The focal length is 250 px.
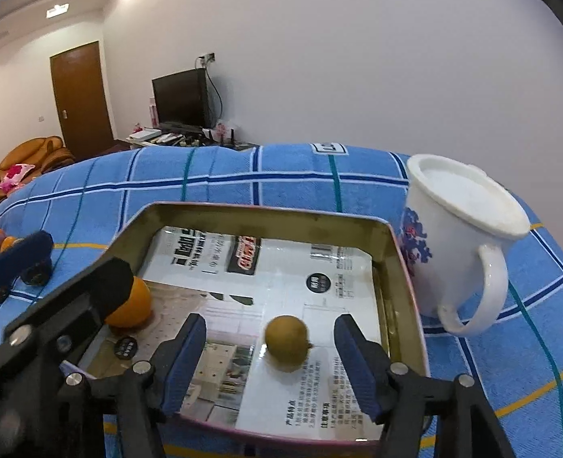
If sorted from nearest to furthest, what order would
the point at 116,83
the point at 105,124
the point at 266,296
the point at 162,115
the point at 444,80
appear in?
the point at 266,296
the point at 444,80
the point at 162,115
the point at 116,83
the point at 105,124

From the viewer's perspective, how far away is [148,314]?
0.15 meters

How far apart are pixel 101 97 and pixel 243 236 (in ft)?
15.17

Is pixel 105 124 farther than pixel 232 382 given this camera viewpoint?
Yes

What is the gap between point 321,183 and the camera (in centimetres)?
23.4

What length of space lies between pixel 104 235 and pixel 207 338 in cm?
18.2

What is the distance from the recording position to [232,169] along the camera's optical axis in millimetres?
244

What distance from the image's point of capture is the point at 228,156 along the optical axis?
0.26 m

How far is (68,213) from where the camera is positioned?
0.775ft

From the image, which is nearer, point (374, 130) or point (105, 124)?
point (374, 130)

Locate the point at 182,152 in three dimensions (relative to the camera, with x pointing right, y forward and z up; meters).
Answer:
(-0.113, 0.263, 0.090)

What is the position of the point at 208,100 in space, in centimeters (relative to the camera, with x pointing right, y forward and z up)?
(-48.1, 148.1, 88.9)

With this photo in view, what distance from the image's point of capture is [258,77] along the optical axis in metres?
1.26

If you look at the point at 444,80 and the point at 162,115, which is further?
the point at 162,115

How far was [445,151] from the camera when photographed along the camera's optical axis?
2.715ft

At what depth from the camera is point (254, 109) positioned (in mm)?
1402

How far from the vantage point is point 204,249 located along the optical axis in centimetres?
20.6

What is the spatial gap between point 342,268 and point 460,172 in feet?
0.42

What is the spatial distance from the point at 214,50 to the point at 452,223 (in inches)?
71.83

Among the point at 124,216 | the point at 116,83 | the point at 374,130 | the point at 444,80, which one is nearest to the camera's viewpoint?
the point at 124,216

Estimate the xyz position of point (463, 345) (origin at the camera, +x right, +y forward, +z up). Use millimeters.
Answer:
(140, 134, -82)

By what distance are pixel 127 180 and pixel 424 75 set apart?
1.06 m

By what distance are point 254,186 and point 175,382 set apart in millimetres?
195
